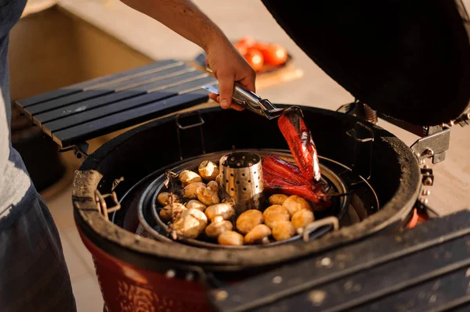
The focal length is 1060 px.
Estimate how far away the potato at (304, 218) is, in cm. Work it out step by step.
Edge pixels: (292, 224), (312, 212)
Physical span ≈ 3.9 cm
Span in pixels = sqrt((312 - 292)^2 + (224 - 212)^2) = 23 px
Distance from the camera = focal length * physical span / span in pixels = 1060 * 3.9 / 23 = 179.7 cm
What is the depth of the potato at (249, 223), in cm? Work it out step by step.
Edge pixels: (236, 228), (261, 211)
Physical span ≈ 5.0 cm
Span in pixels = sqrt((261 - 236)^2 + (228 - 211)^2) = 30 px
Distance from the camera = focal length * physical span / span in pixels = 1060 * 5.0 / 30 = 176.7 cm
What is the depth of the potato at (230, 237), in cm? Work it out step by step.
Edge pixels: (217, 238), (243, 238)
Physical span ≈ 4.3 cm
Span in pixels = 243 - 217 = 26 px
Distance from the camera = focal length * physical span / span in pixels = 1060 * 4.3 / 26 = 175.3 cm
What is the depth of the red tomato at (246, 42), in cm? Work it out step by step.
Edge pixels: (239, 39), (254, 44)
Physical span ≈ 4.4 cm
Span in pixels = sqrt((254 - 239)^2 + (44 - 39)^2) = 16 px
Distance from the camera = focal length * physical span / span in pixels = 1060 * 4.4 / 16 = 291.5 cm
